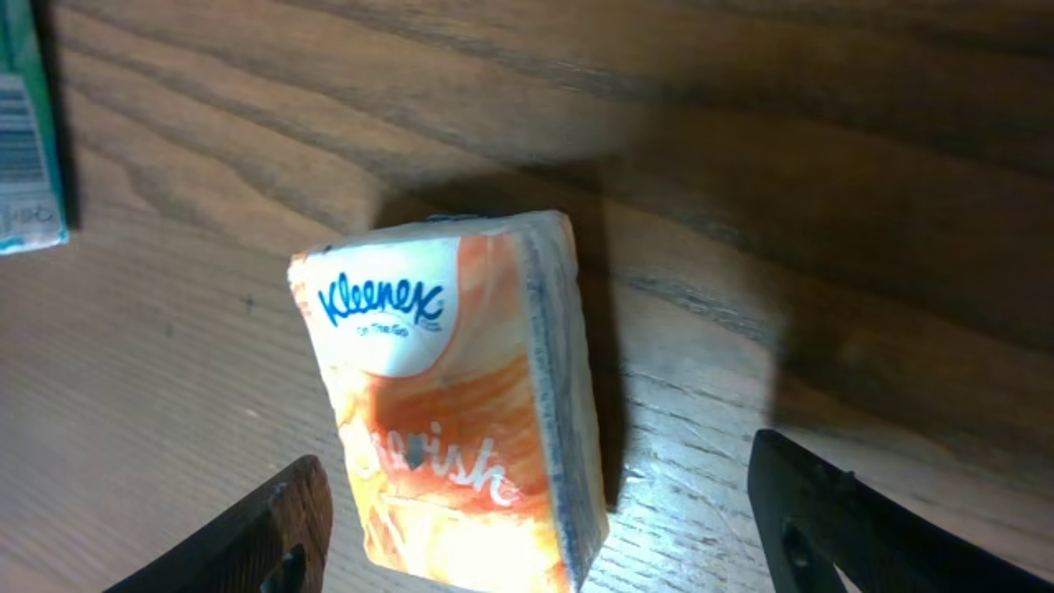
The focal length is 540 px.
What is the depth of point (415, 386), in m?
0.10
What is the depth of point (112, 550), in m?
0.21
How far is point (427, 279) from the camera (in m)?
0.09
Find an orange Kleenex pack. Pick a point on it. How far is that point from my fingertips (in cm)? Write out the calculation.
Where the fingertips would meet: at (521, 490), depth ≈ 9.5 cm
Orange Kleenex pack: at (440, 303), depth ≈ 9.1 cm
Ahead = object depth - fingertip depth = 9.1 - 9.5 = -0.4 cm
Right of the fingertips ≈ -1.4 cm
Down from the fingertips ≈ -3.3 cm
Distance = sqrt(ahead^2 + right^2 + down^2) = sqrt((-0.4)^2 + (-1.4)^2 + (-3.3)^2) = 3.6 cm
